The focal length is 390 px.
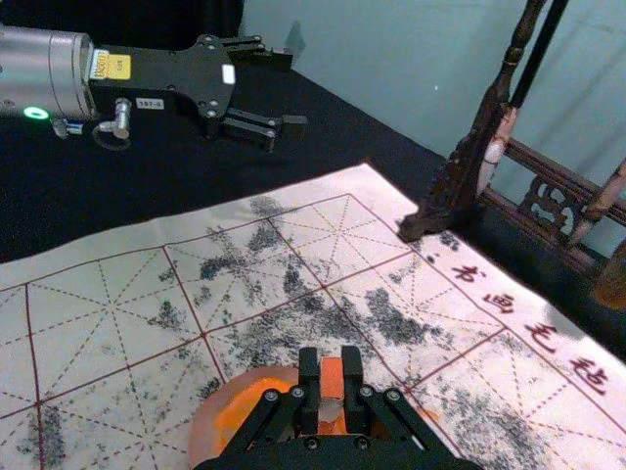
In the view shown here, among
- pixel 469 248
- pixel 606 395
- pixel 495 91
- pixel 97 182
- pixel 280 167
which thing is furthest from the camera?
pixel 280 167

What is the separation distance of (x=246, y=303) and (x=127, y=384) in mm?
94

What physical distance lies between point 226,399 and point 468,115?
0.399 m

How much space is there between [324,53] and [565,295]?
510 mm

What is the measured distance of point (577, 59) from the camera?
34.1 centimetres

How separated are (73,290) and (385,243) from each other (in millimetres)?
256

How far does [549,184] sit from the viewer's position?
0.275m

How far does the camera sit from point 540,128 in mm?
383

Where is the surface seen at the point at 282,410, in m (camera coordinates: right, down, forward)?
(-0.010, 0.064, 0.139)

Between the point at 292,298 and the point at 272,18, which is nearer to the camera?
the point at 292,298

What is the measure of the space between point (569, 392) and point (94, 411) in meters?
0.295

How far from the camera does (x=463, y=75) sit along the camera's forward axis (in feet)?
1.434

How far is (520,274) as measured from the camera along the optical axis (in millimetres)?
331

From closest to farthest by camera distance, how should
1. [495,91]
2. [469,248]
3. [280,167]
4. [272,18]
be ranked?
[495,91] → [469,248] → [280,167] → [272,18]

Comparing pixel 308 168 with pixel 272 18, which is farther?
pixel 272 18

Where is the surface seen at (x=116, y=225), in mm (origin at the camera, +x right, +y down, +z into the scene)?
(-172, -8, 341)

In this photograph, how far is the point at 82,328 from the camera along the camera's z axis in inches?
10.20

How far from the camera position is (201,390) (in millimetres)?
234

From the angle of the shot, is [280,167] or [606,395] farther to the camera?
[280,167]

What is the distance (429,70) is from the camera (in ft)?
1.551

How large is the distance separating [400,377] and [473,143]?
19.2cm

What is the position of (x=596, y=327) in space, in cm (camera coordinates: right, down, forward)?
(21.8, 7.1, 29.1)

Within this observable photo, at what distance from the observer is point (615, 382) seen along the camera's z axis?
257 mm
